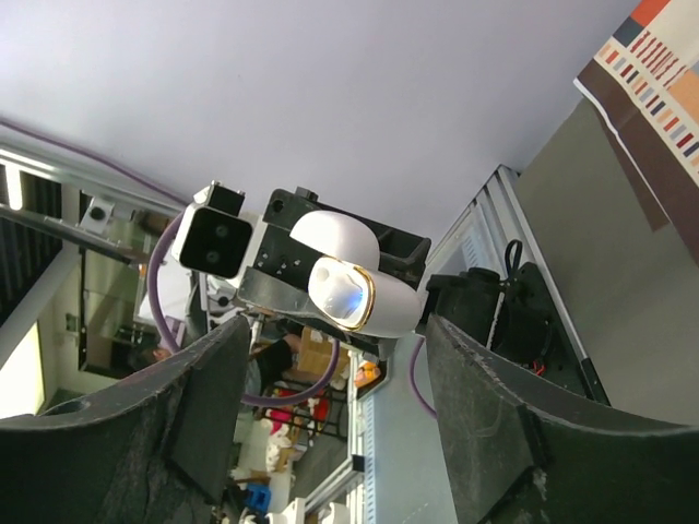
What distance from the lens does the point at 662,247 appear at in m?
0.377

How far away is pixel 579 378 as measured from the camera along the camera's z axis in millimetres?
409

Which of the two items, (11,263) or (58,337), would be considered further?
(58,337)

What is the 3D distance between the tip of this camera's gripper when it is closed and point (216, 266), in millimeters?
157

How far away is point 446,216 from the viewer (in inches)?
29.66

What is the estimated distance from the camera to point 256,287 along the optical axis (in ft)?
0.839

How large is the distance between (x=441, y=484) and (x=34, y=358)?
4.657m

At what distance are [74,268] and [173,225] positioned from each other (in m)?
4.519

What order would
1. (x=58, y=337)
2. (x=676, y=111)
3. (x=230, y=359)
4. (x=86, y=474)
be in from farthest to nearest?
(x=58, y=337) > (x=676, y=111) > (x=230, y=359) > (x=86, y=474)

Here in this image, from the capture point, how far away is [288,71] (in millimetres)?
578

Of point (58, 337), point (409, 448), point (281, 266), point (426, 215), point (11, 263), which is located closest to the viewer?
point (281, 266)

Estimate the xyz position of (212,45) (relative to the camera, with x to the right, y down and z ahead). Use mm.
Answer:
(-179, -288, 555)

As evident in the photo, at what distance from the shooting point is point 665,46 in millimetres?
436

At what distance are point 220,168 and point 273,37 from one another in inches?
9.09

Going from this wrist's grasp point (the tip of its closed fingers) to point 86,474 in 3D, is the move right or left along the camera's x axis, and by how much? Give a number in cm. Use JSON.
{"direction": "left", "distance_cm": 3.0}

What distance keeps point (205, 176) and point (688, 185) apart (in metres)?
0.638

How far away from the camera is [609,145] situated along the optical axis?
0.471 m

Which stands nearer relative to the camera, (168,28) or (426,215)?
(168,28)

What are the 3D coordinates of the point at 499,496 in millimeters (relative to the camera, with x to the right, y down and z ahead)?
(29, 44, 81)

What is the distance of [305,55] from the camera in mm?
562

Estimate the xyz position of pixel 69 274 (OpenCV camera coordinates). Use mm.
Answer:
(-2679, 86, 4054)

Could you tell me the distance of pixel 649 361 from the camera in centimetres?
35.7

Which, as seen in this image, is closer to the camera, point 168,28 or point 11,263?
point 168,28

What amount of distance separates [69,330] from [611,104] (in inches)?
190.69

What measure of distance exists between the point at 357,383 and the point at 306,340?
6.181ft

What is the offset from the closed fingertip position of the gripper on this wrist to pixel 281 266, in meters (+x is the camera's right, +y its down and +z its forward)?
(-0.038, -0.019, 0.117)

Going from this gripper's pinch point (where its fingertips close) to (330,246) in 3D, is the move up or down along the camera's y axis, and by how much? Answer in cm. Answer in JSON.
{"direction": "up", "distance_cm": 2.7}
